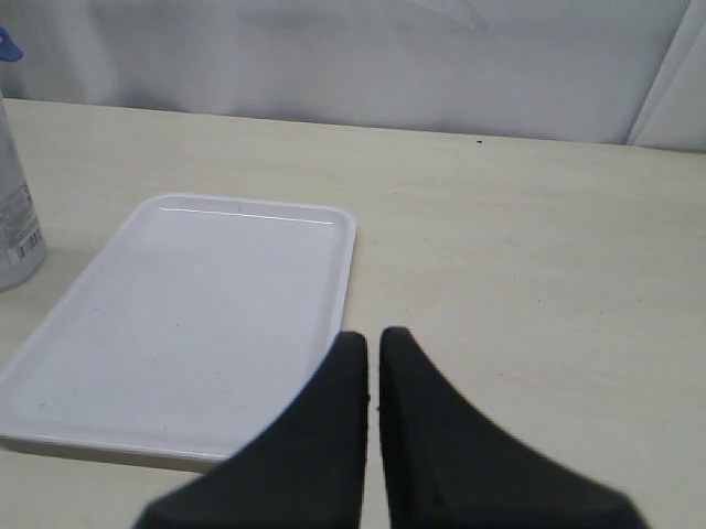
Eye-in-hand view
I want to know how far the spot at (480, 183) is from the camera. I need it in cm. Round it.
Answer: 60
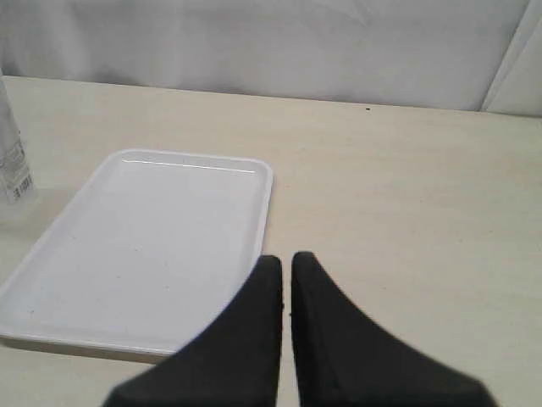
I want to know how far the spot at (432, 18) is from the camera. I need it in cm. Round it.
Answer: 60
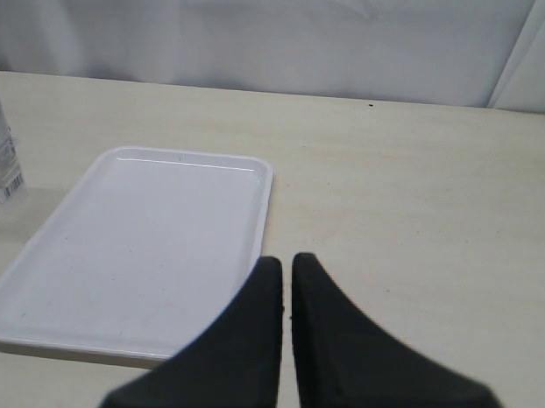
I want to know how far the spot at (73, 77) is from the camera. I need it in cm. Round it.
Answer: 73
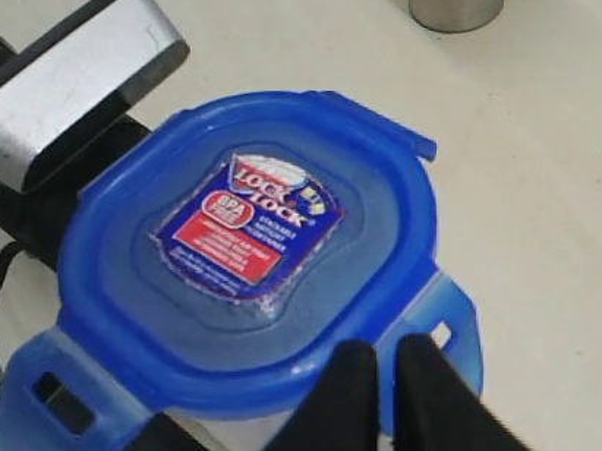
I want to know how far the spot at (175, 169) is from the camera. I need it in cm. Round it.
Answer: 17
